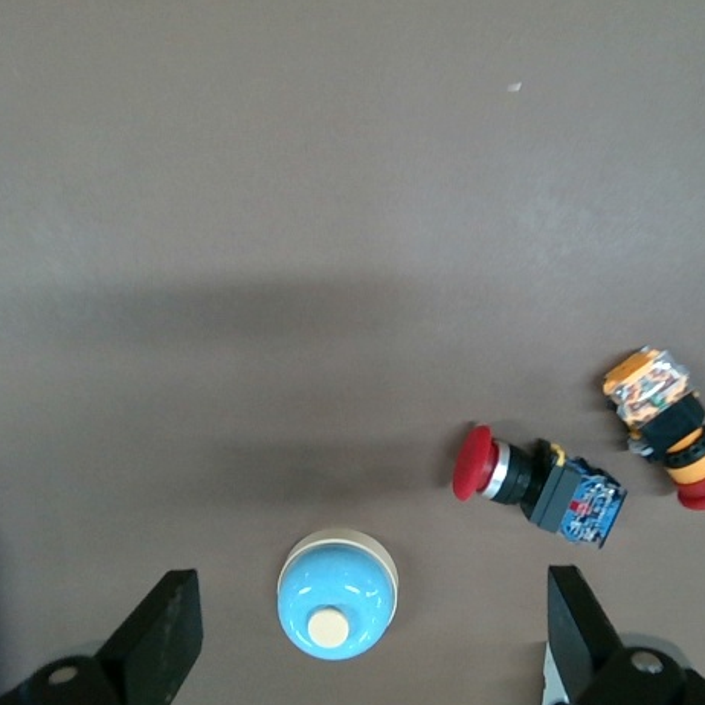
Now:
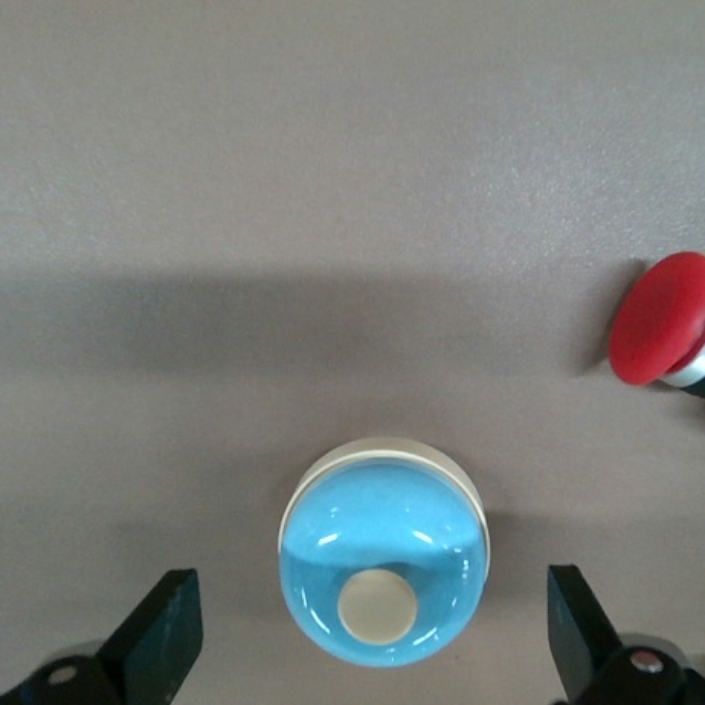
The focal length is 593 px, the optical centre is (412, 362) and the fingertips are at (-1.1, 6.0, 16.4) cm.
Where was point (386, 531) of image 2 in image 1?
[333, 586]
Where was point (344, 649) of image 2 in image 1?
[311, 649]
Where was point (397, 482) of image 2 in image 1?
[340, 558]
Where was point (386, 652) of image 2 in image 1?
[333, 651]
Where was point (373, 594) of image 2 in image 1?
[325, 621]
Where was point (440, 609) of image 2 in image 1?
[363, 628]
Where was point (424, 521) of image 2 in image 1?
[354, 579]
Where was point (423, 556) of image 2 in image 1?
[353, 599]
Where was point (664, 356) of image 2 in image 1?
[472, 485]
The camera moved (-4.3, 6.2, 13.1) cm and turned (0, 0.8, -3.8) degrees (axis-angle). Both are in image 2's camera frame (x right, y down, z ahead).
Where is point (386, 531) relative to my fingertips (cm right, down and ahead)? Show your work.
Same point in image 1: (333, 586)
Lens distortion: small
Corrected for the turn = (333, 586) rotated by (0, -0.8, 3.8) degrees = (310, 580)
Parallax in x = 310 - 386 = -76 px
Pixels from centre = 310 - 412 = -102 px
Depth = (focal length * move right - pixels from centre * move ahead) / parallax = (593 * (-4.3) - (-102) * 13.1) / (-76) = (-2549.9 - (-1336.2)) / (-76) = -1213.7 / (-76) = 16.0 cm
Right of the camera = (x - centre x) * depth / focal length = (386 - 412) * 16.0 / 593 = -0.7 cm
Down from the camera = (y - centre y) * depth / focal length = (531 - 362) * 16.0 / 593 = 4.6 cm
Offset = (right, down, depth) - fingertips = (-0.7, 4.6, 16.0) - (-1.1, 6.0, 16.4) = (0.4, -1.4, -0.4) cm
If I closed now, would that point be between the fingertips? maybe
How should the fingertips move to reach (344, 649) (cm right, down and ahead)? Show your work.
Same point in image 1: (311, 649)
Lens distortion: small
Corrected for the turn = (311, 649) rotated by (0, -0.8, 3.8) degrees = (284, 642)
Parallax in x = 284 - 344 = -60 px
Pixels from centre = 284 - 412 = -128 px
Depth = (focal length * move right - pixels from centre * move ahead) / parallax = (593 * (-4.3) - (-128) * 13.1) / (-60) = (-2549.9 - (-1676.8)) / (-60) = -873.1 / (-60) = 14.6 cm
Right of the camera = (x - centre x) * depth / focal length = (344 - 412) * 14.6 / 593 = -1.7 cm
Down from the camera = (y - centre y) * depth / focal length = (649 - 362) * 14.6 / 593 = 7.1 cm
Offset = (right, down, depth) - fingertips = (-1.7, 7.1, 14.6) - (-1.1, 6.0, 16.4) = (-0.6, 1.1, -1.8) cm
If I closed now, would that point be between the fingertips? yes
